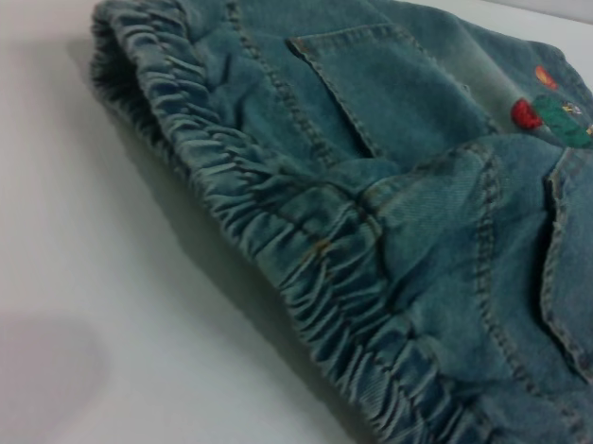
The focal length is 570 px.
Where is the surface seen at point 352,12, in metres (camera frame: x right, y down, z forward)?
(0.037, -0.141, 0.392)

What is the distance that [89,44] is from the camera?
266 mm

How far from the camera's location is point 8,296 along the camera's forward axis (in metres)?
0.19

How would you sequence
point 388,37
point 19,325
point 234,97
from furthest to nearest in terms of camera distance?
point 388,37 > point 234,97 > point 19,325

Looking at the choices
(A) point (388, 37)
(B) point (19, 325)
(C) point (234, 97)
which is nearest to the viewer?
(B) point (19, 325)

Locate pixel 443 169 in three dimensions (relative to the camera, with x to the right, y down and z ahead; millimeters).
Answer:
(64, -23, 253)

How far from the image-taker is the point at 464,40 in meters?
0.46

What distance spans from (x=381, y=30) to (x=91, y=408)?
0.31 meters

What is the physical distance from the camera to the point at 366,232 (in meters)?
0.22

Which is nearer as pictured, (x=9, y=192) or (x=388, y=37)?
(x=9, y=192)

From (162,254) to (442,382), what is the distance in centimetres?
12.5

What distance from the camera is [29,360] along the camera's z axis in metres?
0.18

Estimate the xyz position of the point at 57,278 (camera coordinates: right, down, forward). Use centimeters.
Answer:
(-8.4, 2.0, 20.2)

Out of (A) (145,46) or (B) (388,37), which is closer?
(A) (145,46)

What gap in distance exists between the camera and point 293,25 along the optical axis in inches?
13.72

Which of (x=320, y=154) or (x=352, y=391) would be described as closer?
(x=352, y=391)

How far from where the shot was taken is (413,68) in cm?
39.3

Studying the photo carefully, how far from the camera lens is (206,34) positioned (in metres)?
0.29

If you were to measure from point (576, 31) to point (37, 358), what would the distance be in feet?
2.30

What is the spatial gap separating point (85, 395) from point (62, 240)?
0.185 feet

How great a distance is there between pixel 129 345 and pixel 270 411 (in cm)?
5.7

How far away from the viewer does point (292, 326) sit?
0.24m

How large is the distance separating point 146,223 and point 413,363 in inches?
4.71
